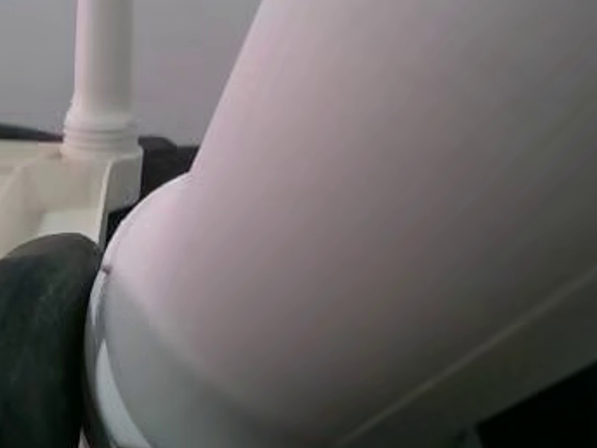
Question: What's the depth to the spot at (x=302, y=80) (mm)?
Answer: about 56 mm

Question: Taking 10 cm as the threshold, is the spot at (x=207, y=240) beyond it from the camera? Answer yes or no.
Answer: no

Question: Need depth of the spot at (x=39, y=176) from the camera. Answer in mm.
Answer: about 423 mm

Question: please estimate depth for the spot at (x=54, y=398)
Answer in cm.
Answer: about 6.6 cm

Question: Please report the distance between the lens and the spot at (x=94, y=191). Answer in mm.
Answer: about 428 mm

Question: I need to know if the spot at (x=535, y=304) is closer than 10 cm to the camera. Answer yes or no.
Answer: yes

